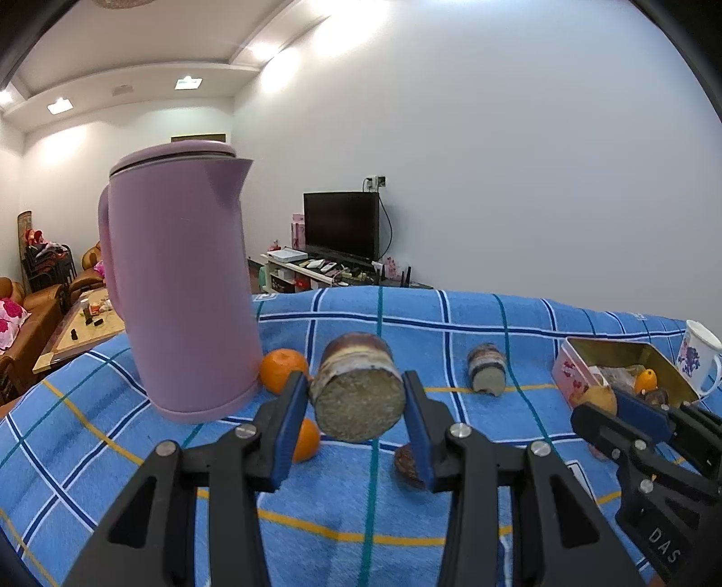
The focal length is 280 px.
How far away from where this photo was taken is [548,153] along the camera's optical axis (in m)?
0.890

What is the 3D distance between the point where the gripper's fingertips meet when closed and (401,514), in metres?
0.100

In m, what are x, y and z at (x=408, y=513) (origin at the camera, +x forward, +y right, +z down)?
(0.137, 0.035, 0.129)

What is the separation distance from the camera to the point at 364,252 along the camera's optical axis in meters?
1.778

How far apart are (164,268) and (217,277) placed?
0.142 ft

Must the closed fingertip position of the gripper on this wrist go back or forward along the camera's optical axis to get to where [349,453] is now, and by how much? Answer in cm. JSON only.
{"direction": "forward", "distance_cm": 5.5}

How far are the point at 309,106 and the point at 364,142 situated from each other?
868mm

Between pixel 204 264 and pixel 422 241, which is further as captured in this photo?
pixel 422 241

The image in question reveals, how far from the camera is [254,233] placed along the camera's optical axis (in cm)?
332.4

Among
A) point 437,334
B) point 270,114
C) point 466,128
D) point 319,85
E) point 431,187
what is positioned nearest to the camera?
point 437,334

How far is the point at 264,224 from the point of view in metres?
3.062

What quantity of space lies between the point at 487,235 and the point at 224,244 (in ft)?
4.540

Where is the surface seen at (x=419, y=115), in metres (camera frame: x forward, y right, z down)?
(1.324, 0.401, -1.163)

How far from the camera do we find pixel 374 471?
0.170 m

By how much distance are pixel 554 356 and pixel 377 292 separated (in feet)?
0.812

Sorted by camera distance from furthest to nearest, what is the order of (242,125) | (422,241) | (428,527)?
(242,125) → (422,241) → (428,527)

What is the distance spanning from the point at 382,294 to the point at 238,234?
0.621ft

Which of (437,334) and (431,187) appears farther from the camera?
(431,187)

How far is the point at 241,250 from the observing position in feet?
0.719

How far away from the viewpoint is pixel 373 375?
0.098 metres

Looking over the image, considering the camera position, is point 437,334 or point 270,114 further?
point 270,114

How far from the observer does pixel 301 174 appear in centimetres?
231.2

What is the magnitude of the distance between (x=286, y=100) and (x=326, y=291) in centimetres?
291.2

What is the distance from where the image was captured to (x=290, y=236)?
2.680 m

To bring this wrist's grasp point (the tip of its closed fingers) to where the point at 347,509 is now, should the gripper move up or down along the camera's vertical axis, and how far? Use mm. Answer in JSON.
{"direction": "down", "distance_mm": 92}

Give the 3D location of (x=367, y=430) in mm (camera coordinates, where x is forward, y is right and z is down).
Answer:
(102, 6, 48)

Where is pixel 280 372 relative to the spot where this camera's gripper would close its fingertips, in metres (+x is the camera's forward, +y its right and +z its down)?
(0.108, -0.065, 0.022)
